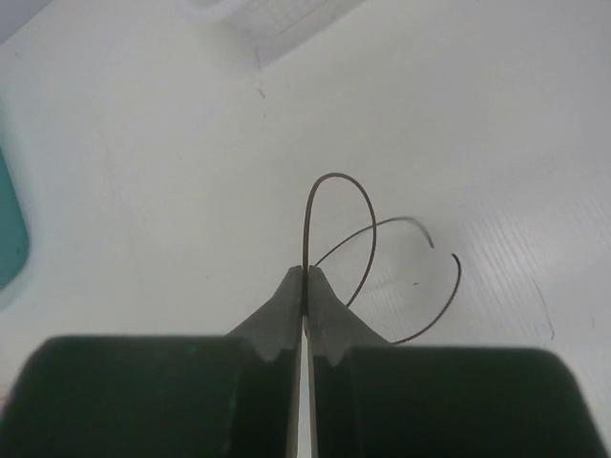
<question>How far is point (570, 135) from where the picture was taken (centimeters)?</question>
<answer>31.1</answer>
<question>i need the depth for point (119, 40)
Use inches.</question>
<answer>19.5</answer>
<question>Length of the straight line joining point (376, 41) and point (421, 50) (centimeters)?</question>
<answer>4.7</answer>
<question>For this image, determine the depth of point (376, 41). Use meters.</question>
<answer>0.378</answer>
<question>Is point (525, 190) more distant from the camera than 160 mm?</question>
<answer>yes</answer>
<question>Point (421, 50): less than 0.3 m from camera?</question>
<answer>no</answer>
